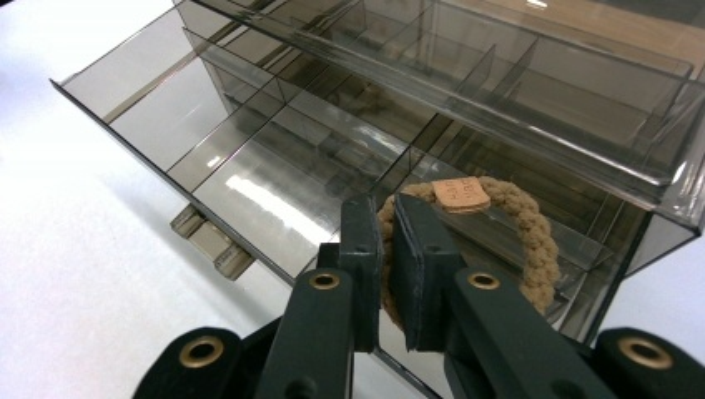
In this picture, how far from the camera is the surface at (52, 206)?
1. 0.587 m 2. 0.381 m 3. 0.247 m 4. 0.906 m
3. 0.247 m
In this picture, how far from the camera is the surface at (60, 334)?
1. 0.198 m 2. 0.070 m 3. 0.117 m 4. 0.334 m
1. 0.198 m
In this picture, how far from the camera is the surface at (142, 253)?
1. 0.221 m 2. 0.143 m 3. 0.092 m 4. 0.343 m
1. 0.221 m
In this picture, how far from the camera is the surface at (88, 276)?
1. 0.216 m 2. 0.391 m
1. 0.216 m
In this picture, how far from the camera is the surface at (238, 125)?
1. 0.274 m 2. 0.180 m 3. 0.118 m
1. 0.274 m
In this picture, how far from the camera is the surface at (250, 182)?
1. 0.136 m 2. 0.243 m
2. 0.243 m
